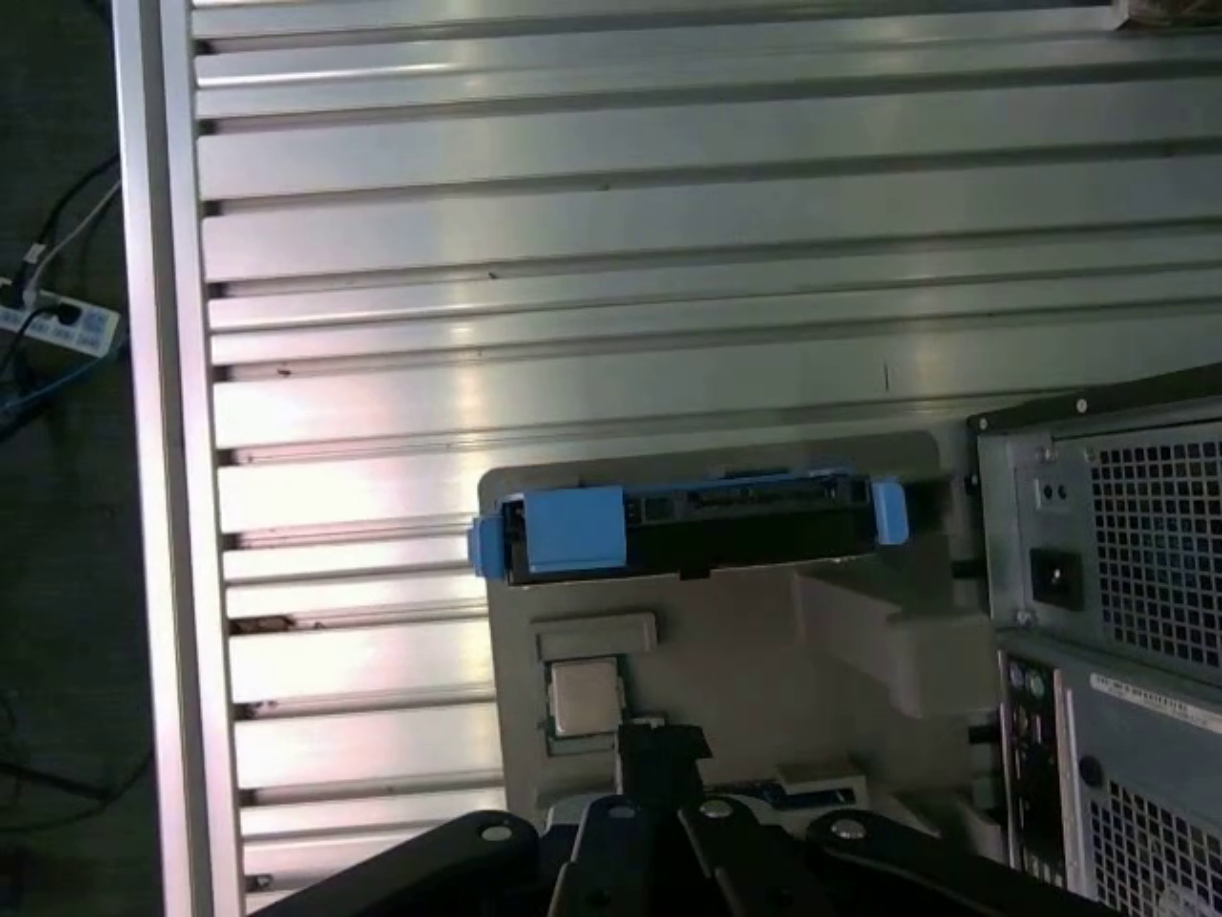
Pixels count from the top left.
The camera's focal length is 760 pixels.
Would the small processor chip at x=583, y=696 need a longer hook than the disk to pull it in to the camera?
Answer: yes
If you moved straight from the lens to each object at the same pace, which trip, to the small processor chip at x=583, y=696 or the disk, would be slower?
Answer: the small processor chip
